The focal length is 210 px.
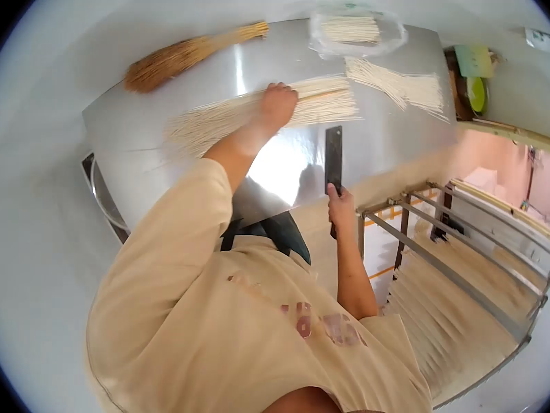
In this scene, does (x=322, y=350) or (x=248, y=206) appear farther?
(x=248, y=206)

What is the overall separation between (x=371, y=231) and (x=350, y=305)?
51.93 inches

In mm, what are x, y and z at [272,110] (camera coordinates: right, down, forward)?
(-8, -215, 440)

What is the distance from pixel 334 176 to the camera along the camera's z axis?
550 mm

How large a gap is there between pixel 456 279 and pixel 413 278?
471mm

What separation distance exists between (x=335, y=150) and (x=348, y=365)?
1.589 ft

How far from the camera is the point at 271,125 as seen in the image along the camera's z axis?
1.446 feet

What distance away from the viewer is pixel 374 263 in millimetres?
1719

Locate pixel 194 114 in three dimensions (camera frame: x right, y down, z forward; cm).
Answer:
(-22.3, -24.9, 50.9)

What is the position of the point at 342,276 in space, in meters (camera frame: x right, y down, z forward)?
(0.157, 0.164, 0.457)

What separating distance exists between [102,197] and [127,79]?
1000 millimetres

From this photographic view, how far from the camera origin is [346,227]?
0.479 metres

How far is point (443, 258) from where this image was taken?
95.4 centimetres

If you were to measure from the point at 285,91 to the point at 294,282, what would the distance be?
0.425 metres

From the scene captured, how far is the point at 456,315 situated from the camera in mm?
757

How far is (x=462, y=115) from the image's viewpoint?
1.014 m

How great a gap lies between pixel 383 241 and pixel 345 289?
135.6 cm

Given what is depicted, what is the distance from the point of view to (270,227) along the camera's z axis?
2.400 ft

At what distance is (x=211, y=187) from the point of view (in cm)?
28.0
